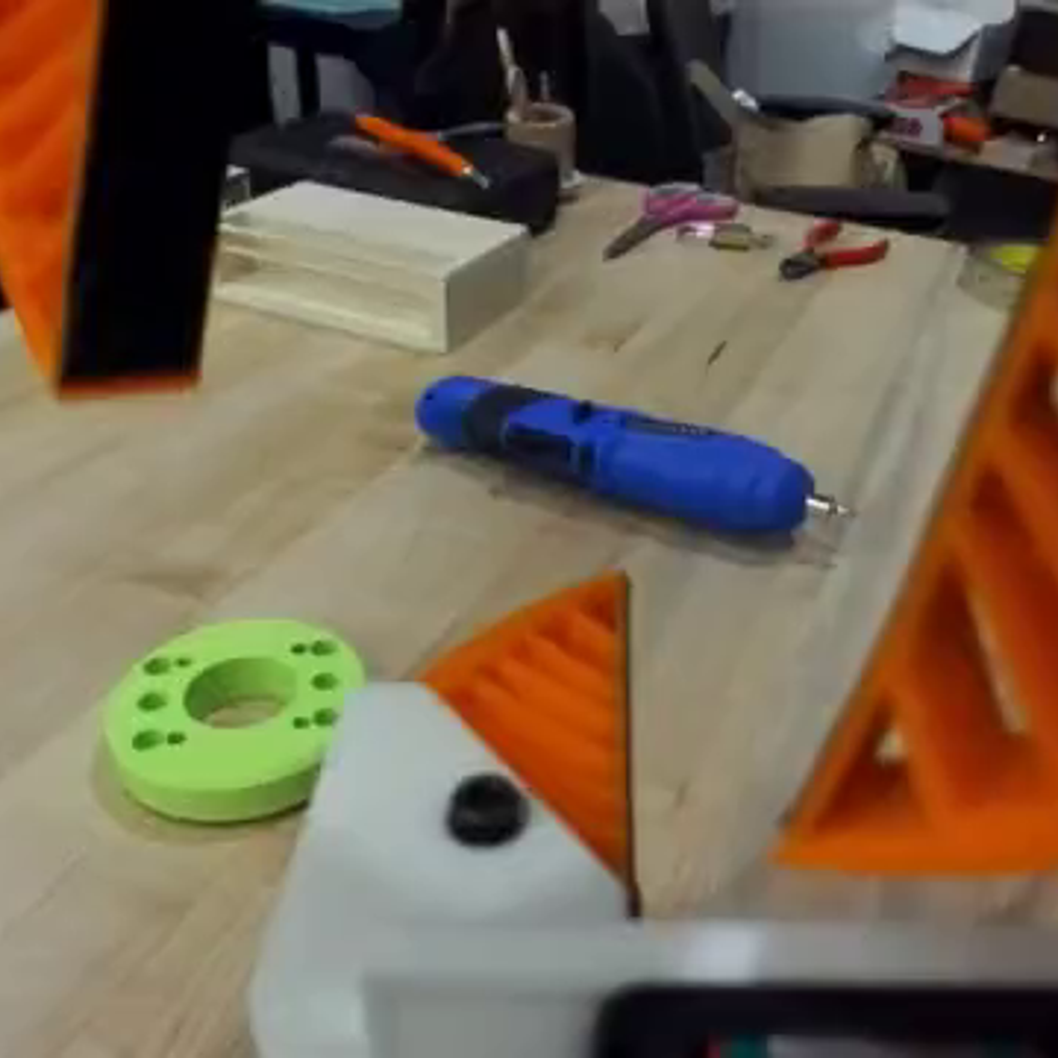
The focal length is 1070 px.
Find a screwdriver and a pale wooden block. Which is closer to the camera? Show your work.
Screwdriver: at (612, 465), depth ≈ 51.1 cm
Pale wooden block: at (377, 265), depth ≈ 67.2 cm
Comparison: 51.1 < 67.2
Closer: screwdriver
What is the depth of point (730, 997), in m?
0.081
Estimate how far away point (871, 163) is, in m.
1.758
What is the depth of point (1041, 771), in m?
0.094
